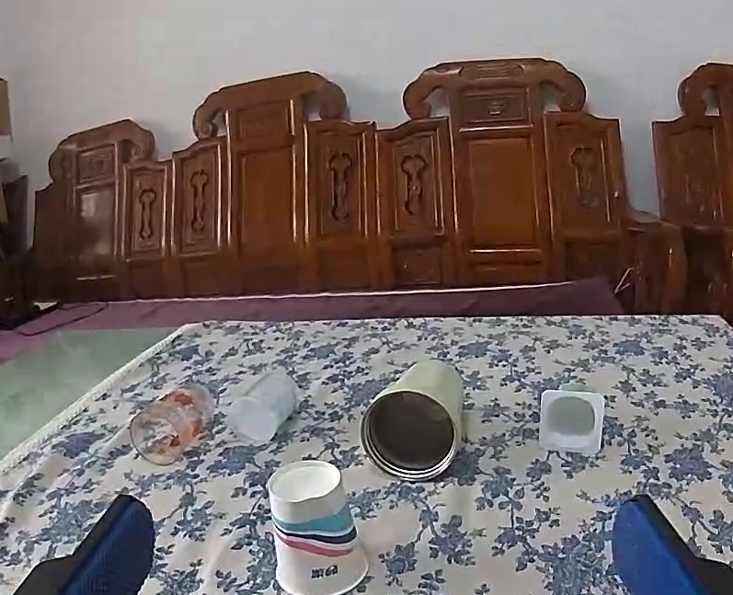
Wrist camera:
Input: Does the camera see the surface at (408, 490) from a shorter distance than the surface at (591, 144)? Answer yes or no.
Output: yes
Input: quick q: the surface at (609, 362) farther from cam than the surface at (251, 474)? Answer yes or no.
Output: yes
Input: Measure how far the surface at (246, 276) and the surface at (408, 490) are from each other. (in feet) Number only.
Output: 4.5
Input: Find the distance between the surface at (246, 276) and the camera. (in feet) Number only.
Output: 5.8
